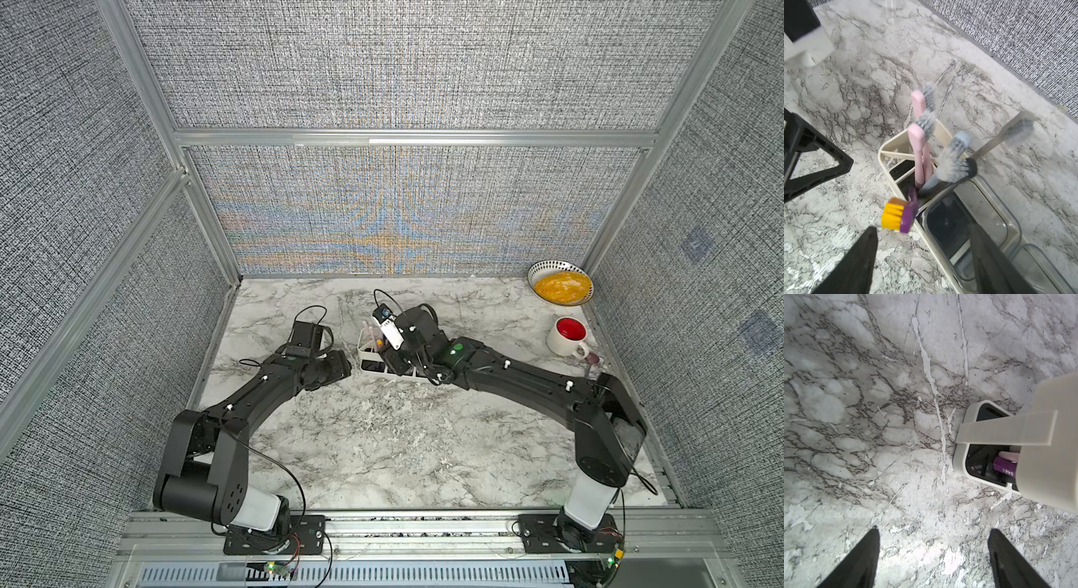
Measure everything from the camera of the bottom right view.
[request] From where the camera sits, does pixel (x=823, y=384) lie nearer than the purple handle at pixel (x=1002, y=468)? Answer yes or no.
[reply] yes
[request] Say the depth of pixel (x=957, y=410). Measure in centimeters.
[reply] 17.8 cm
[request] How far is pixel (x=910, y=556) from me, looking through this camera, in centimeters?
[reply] 15.7 cm
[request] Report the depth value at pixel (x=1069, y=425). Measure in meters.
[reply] 0.082 m
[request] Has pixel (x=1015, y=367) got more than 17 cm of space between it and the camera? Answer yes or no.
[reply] yes
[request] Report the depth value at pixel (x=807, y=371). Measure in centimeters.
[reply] 12.4 cm
